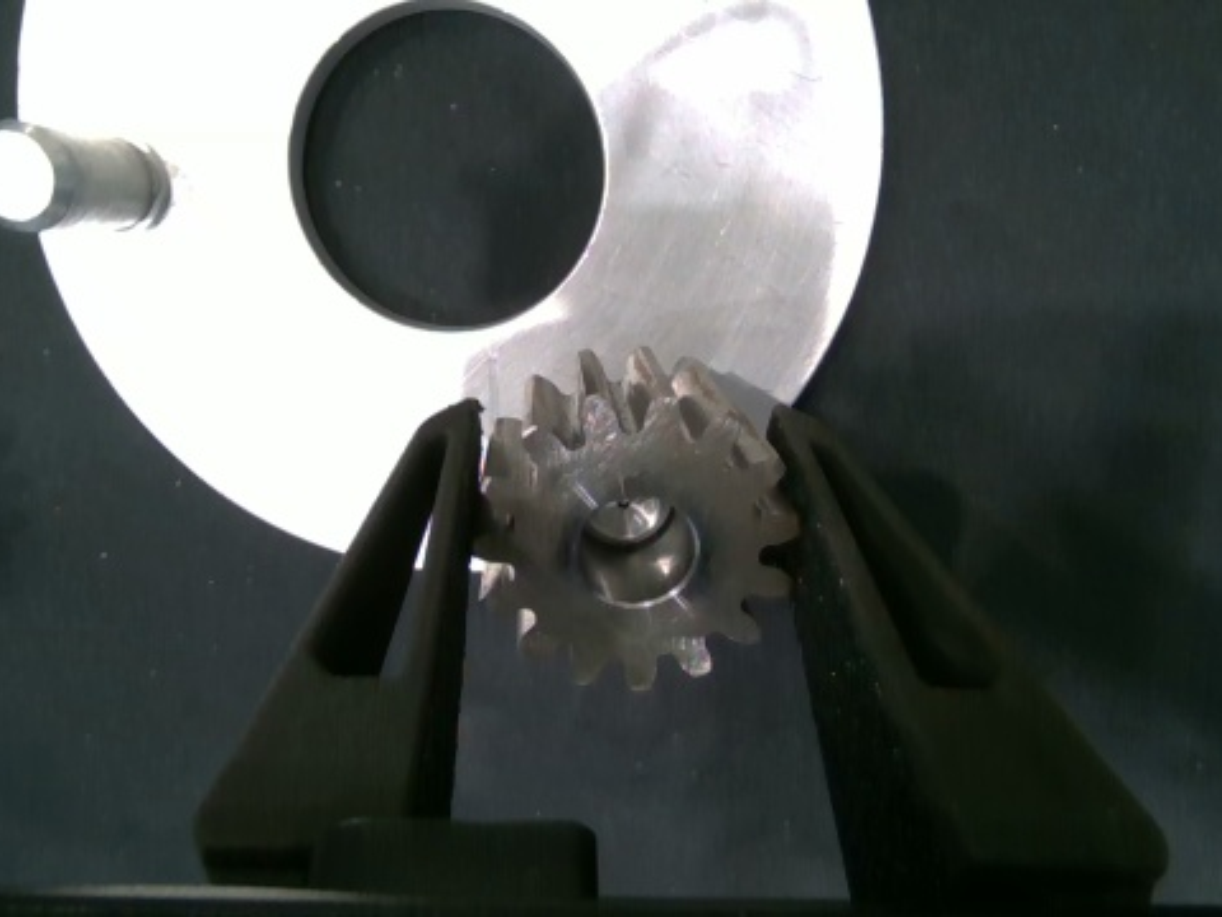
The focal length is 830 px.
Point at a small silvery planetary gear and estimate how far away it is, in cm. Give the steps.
Pixel: (635, 520)
Endpoints: (625, 672), (654, 358)
Apparent size = √((654 - 625)² + (672 - 358)²) = 315 px
Physical size ≈ 4.3 cm
Depth = focal length × physical size / apparent size = 830 × 4.3 / 315 = 11.3 cm
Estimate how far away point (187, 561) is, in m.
0.158
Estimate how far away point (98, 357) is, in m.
0.141
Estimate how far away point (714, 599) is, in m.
0.110
